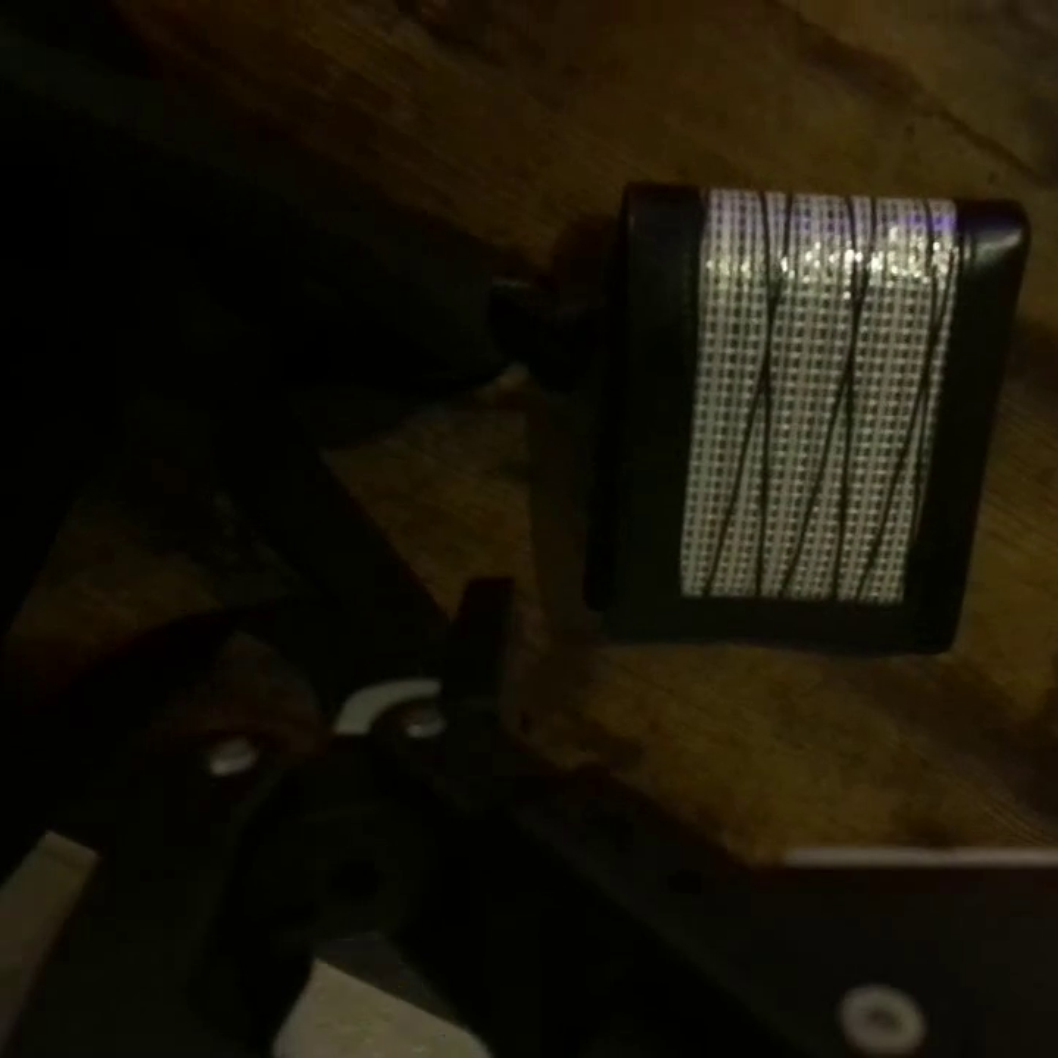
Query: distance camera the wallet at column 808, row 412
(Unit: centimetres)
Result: ~24.8 cm
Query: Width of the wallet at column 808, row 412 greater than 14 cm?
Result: no
